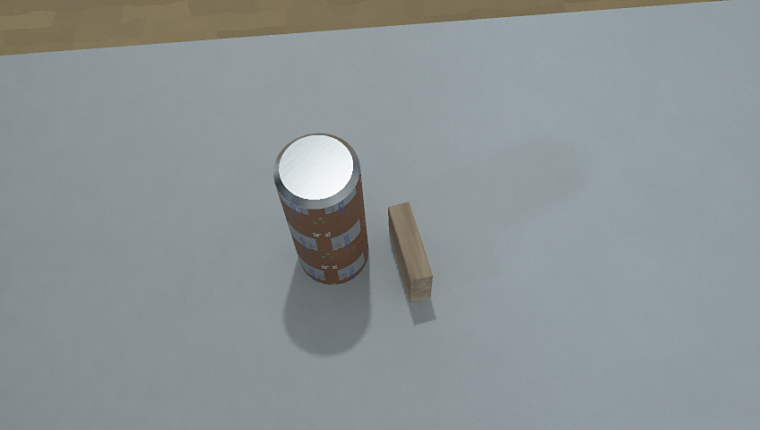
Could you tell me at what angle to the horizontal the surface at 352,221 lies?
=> 90°
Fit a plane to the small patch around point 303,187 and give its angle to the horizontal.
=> 0°
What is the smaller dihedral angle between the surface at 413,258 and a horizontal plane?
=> 0°
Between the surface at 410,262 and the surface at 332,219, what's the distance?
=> 8.2 centimeters
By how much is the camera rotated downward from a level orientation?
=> 64°
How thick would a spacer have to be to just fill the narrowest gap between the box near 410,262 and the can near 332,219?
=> 1.8 centimeters
